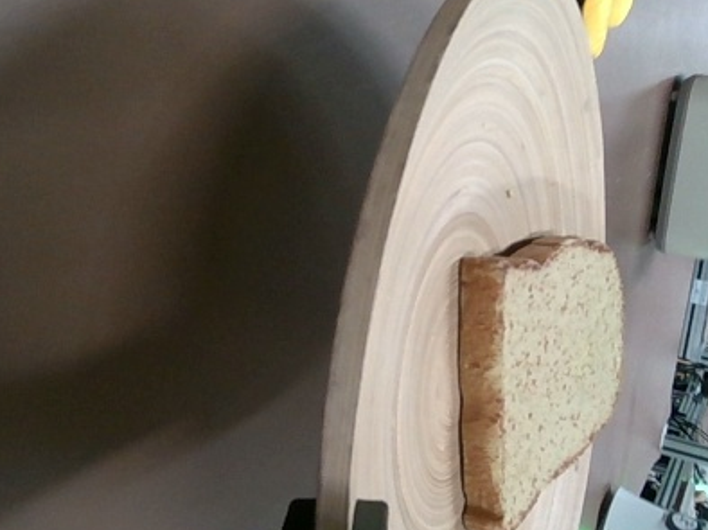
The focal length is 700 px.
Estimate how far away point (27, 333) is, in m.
0.180
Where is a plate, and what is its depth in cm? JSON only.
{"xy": [500, 135], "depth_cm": 24.3}
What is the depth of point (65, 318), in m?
0.189
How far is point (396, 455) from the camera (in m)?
0.203
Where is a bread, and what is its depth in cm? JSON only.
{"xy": [545, 371], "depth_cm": 27.1}
